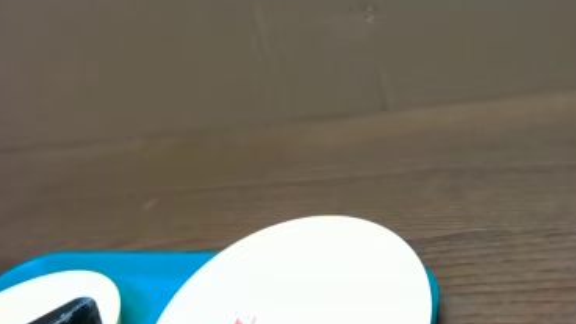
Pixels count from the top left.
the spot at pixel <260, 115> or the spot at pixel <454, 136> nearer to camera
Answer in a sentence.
Of the spot at pixel <260, 115> and the spot at pixel <454, 136>, the one in front from the camera's view is the spot at pixel <454, 136>.
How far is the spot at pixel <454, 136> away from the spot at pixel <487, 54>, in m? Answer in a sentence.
The 3D distance between the spot at pixel <454, 136> and the spot at pixel <487, 54> comes to 0.116 m.
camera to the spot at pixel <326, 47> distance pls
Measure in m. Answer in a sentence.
The spot at pixel <326, 47> sits 0.635 m from the camera.
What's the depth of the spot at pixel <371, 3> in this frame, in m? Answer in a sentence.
The z-distance from the camera to the spot at pixel <371, 3> is 0.586 m.
